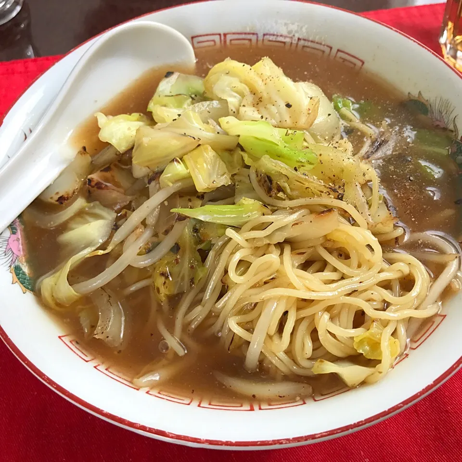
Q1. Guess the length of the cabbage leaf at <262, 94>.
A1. 5.2 centimeters

